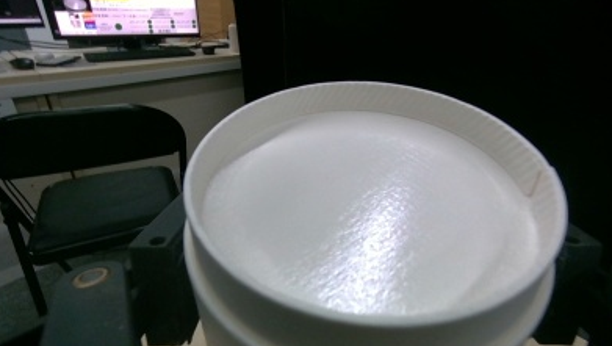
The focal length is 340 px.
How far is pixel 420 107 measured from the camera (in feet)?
0.361

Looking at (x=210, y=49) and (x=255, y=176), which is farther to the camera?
(x=210, y=49)

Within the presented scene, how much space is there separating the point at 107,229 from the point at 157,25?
1128 mm

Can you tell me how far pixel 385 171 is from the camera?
9.0 centimetres

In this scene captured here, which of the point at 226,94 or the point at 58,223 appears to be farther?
the point at 226,94

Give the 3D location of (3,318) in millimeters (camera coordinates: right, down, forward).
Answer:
(-1046, 505, 1190)

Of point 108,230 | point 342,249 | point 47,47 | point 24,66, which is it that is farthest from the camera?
point 47,47

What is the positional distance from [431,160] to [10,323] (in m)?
1.591

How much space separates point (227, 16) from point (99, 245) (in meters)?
1.662

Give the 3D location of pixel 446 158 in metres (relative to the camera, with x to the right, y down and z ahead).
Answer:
(0.040, -0.004, 0.094)

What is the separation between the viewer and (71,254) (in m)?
0.913

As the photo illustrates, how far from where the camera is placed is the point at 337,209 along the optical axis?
81 millimetres

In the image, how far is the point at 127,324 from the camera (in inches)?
2.16

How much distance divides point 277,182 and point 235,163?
14 mm

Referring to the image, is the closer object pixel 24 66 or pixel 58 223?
pixel 58 223

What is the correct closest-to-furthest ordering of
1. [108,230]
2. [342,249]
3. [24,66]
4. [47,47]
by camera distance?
[342,249], [108,230], [24,66], [47,47]

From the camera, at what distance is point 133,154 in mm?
896

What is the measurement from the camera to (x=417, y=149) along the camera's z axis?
97 millimetres

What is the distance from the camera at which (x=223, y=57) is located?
5.379ft

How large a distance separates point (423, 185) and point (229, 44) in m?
1.989

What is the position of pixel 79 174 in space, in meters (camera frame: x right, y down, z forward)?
(-0.906, 0.007, 1.369)

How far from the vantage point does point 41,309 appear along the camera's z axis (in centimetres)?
99.0

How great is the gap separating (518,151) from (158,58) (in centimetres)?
168.6
